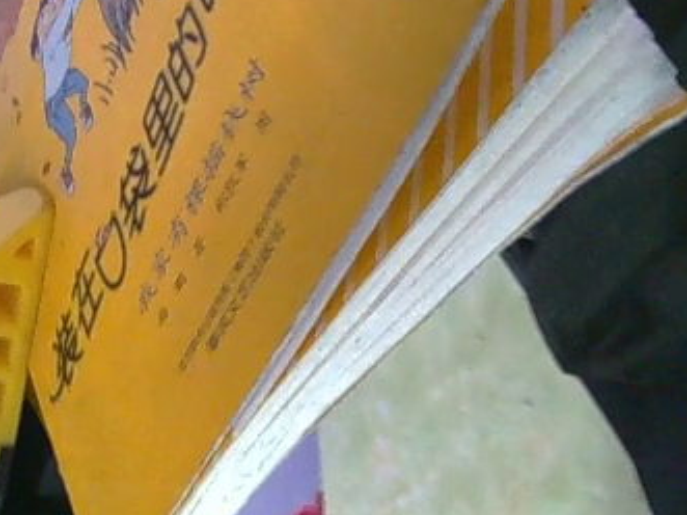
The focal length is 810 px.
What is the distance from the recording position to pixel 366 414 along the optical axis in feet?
2.076

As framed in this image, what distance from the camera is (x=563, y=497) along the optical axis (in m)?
0.417

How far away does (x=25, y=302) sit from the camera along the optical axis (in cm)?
19.2

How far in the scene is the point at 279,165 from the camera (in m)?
0.130

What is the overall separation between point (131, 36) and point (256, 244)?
0.069 m

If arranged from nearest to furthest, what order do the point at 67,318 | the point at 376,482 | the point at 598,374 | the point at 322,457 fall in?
the point at 67,318, the point at 598,374, the point at 376,482, the point at 322,457

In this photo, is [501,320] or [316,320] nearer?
[316,320]

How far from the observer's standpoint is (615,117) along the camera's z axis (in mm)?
120

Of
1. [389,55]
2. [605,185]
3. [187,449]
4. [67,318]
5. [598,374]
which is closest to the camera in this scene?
[389,55]

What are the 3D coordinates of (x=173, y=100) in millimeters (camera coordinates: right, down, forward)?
(-33, -31, 157)

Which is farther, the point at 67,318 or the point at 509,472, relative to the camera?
the point at 509,472

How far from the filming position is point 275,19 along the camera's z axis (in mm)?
134

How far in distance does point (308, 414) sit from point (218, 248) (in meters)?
0.033

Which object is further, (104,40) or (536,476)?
(536,476)

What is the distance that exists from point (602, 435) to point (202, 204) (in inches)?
11.99

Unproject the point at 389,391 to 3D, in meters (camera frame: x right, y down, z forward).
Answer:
(0.033, 0.100, 0.602)

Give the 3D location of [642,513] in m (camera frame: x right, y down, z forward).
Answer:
(0.133, 0.115, 0.368)

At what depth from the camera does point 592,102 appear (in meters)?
0.116

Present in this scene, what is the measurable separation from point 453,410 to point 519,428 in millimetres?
71

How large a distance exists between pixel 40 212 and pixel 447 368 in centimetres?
37.1

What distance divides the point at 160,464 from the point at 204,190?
0.169 feet

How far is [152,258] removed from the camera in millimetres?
156

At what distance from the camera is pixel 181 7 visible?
15.7 cm
